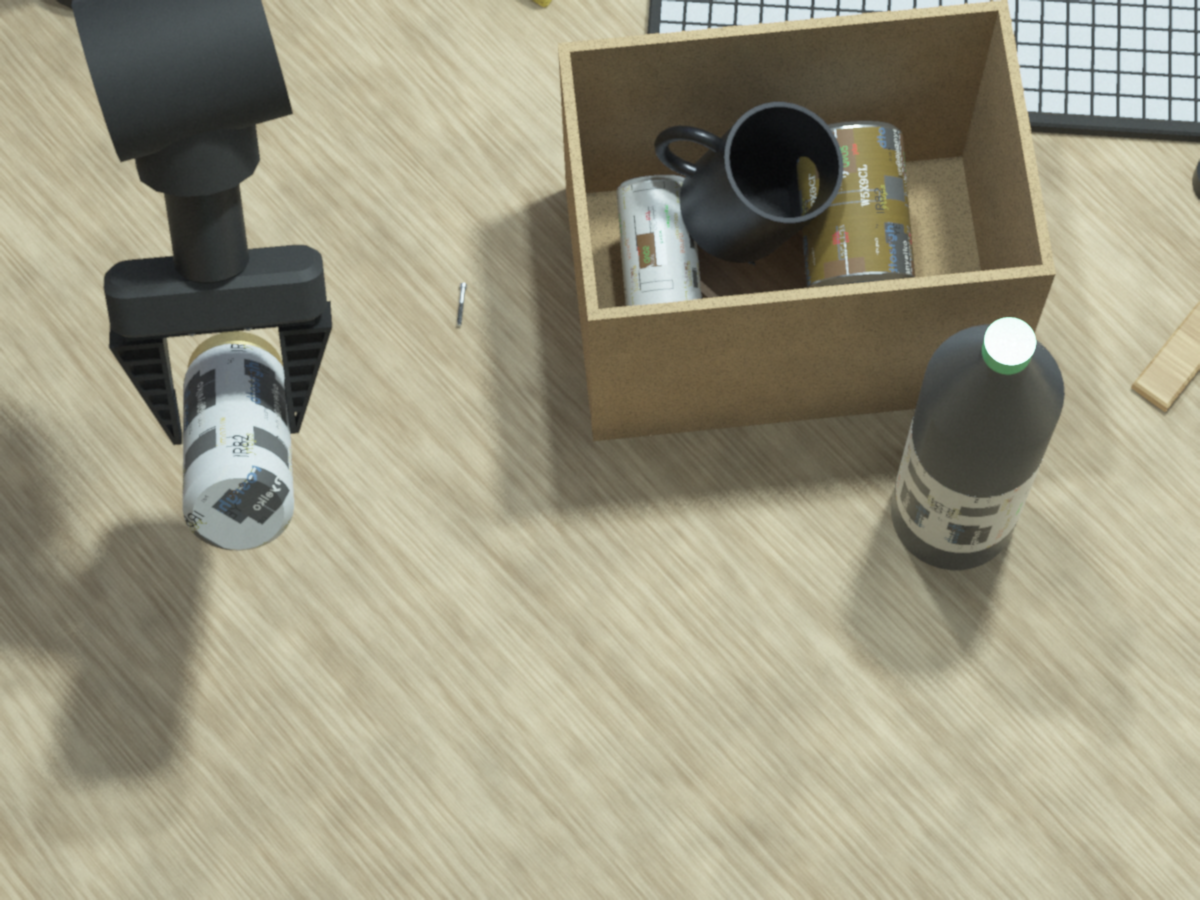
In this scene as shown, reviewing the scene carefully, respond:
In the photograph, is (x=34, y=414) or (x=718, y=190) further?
(x=34, y=414)

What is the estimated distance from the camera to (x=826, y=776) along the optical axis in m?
1.861

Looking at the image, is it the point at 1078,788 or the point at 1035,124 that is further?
the point at 1035,124

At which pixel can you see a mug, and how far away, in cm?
(756, 175), 191.1 cm

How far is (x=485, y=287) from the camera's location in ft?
6.528

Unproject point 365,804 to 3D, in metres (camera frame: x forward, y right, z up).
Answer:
(1.858, -0.159, -0.241)

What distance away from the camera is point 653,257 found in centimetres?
188.7

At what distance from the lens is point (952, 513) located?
1.804 m

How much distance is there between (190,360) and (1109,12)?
2.464ft

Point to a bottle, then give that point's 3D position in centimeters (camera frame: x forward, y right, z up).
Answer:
(976, 444), at (168.9, 23.2, 0.3)

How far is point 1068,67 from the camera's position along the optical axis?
6.659 ft

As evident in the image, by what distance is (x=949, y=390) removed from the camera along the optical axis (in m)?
1.684

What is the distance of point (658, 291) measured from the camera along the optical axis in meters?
1.884

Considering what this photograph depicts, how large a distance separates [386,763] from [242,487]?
11.82 inches

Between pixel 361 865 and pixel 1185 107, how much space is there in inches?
32.01

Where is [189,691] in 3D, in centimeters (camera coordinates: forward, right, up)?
(188.7, -28.3, -16.6)

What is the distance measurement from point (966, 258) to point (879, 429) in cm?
14.8

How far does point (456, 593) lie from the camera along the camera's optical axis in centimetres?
190.9

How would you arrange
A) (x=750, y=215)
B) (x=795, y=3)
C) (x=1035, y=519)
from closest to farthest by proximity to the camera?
(x=750, y=215), (x=1035, y=519), (x=795, y=3)
